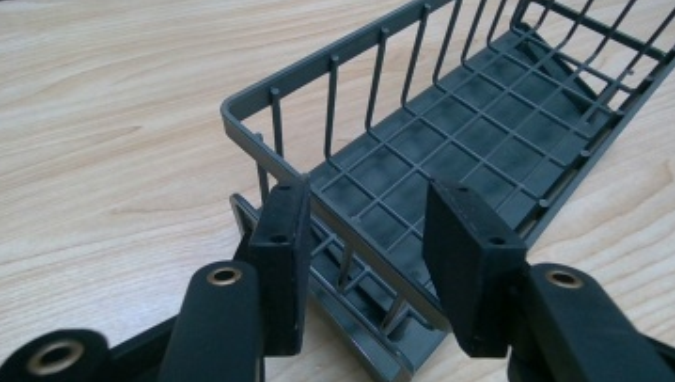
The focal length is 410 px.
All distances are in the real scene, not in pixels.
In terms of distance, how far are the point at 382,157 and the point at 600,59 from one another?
0.767ft

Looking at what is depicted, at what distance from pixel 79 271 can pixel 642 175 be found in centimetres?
32.8

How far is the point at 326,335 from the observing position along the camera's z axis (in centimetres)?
18.8

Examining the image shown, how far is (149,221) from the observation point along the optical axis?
214mm

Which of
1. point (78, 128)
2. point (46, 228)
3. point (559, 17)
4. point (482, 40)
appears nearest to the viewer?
point (46, 228)

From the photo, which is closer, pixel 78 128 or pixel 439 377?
pixel 439 377

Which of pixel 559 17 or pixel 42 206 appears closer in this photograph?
pixel 42 206

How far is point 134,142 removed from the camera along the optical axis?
0.243 meters

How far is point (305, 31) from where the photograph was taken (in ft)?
1.054

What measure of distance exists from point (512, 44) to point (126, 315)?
285 millimetres

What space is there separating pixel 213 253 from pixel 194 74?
14.1cm

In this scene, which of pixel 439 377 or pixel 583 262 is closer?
pixel 439 377

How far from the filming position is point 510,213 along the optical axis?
21.5 centimetres

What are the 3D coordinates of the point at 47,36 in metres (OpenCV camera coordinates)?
(-0.213, -0.113, 0.293)

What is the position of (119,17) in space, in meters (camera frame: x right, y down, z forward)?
(-0.171, -0.135, 0.313)

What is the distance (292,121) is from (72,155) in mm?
131

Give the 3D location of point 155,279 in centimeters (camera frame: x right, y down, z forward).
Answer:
(-8.9, 4.3, 19.6)

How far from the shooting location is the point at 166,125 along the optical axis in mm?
253

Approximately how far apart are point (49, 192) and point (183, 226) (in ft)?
0.255

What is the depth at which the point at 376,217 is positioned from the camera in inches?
7.60

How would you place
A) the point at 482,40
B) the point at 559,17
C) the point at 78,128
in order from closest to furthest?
the point at 78,128 → the point at 482,40 → the point at 559,17

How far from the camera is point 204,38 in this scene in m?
0.306

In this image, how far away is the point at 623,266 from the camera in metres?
0.223
